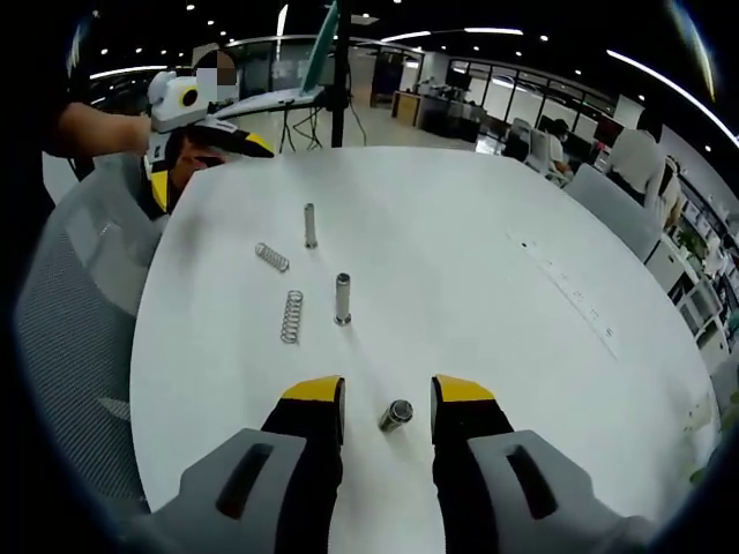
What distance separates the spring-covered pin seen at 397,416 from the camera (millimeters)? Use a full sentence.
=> The distance between the lens and the spring-covered pin seen at 397,416 is 125 millimeters.
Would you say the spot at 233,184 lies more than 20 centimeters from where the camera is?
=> yes
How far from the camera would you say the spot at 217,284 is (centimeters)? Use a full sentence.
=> Looking through the camera, the spot at 217,284 is about 23.9 centimeters away.
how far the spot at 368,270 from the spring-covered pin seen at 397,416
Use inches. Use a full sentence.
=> The spot at 368,270 and the spring-covered pin seen at 397,416 sit about 7.2 inches from each other.
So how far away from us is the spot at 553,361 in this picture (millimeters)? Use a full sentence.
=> Seen from the camera, the spot at 553,361 lies at a depth of 216 millimeters.
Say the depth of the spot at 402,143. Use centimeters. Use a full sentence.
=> The spot at 402,143 has a depth from the camera of 344.7 centimeters.
